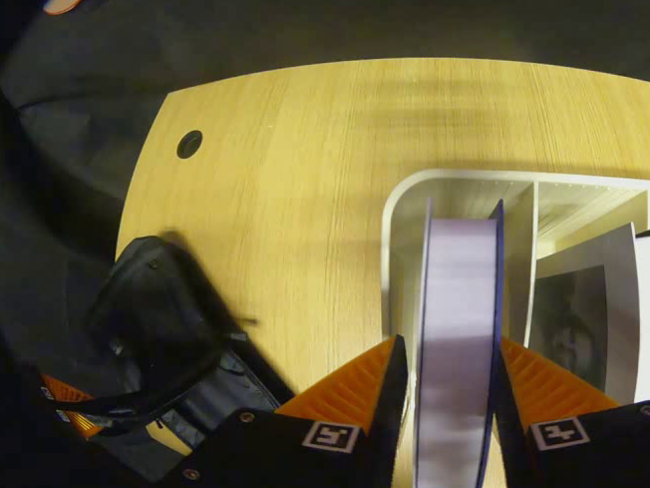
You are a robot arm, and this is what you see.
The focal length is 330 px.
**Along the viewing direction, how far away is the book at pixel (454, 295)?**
The book at pixel (454, 295) sits about 128 mm away.

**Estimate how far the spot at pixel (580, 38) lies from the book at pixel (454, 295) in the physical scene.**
Roughly 400 mm.

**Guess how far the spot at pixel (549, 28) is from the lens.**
Around 221 mm.

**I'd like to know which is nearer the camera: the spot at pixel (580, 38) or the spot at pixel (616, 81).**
That would be the spot at pixel (580, 38).

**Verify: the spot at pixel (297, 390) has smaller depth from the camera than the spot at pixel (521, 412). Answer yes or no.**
no

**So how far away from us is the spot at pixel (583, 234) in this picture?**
220 mm or so.

